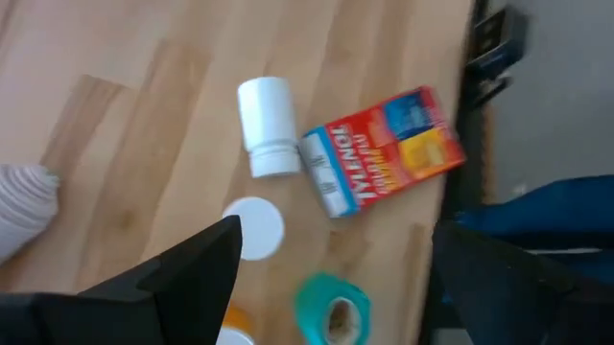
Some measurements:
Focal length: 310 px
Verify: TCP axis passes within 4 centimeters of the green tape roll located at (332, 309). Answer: no
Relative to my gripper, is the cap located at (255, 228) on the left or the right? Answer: left
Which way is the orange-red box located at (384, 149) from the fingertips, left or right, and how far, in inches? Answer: 1.9 inches to the right
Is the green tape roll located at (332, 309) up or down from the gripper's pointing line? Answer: down
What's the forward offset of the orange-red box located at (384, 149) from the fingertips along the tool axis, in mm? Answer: 143 millimeters
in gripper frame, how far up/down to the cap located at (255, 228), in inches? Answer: 1.2 inches down
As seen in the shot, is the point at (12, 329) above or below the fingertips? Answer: below
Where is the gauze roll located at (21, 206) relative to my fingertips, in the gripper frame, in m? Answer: 0.178 meters to the left, 0.023 meters down, 0.065 meters forward
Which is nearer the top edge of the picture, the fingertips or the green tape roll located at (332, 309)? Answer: the fingertips
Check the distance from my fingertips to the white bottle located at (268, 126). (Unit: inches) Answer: 4.8 inches
